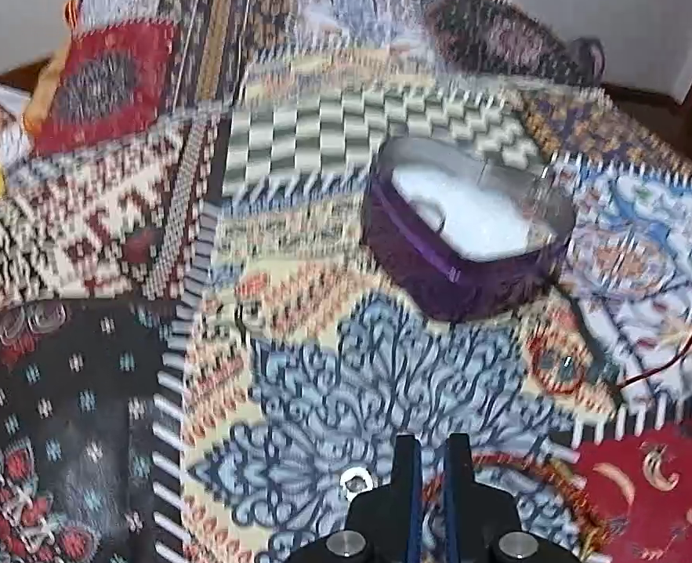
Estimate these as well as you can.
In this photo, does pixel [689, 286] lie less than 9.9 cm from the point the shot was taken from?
No
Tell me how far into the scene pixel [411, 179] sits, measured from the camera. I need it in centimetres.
Roughly 22.7 cm from the viewpoint.
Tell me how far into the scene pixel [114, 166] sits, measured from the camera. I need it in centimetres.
Around 26.2 cm.
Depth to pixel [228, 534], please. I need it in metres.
Looks like 0.137 m.
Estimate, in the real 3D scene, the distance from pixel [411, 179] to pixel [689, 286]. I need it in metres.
About 0.155 m.
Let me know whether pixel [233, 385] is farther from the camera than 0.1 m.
Yes
